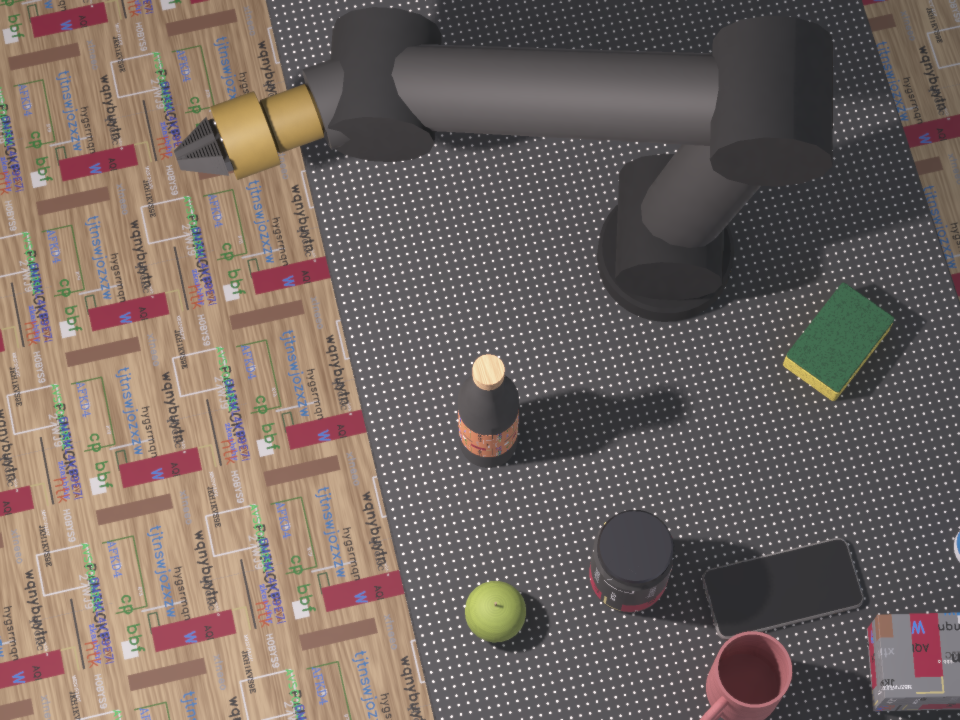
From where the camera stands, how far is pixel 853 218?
2.49 m

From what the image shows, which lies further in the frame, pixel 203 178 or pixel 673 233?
pixel 203 178

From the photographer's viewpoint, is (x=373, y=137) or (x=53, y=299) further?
(x=53, y=299)

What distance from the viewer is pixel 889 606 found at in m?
2.36

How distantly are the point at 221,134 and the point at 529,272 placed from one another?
1.278 feet

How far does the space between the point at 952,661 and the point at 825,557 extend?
0.17 metres

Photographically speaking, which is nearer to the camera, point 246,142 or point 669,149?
point 246,142

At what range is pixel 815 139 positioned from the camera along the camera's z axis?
203.8 cm

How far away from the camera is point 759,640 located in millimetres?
2271

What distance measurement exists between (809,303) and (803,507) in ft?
0.73

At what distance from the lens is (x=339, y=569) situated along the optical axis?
305.6 cm

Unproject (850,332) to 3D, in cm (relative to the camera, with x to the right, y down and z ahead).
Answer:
(38.3, -2.8, 241.4)

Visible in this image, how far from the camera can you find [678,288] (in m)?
2.39

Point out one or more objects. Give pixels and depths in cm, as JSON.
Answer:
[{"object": "phone", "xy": [783, 588], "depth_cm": 235.6}, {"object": "bottle", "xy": [488, 414], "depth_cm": 225.7}]

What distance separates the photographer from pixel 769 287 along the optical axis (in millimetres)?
2468

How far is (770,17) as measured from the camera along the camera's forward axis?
206.4 centimetres

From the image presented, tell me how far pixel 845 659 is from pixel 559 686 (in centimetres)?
28.8

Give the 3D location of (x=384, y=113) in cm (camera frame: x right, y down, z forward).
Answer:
(-9.2, -23.7, 224.8)
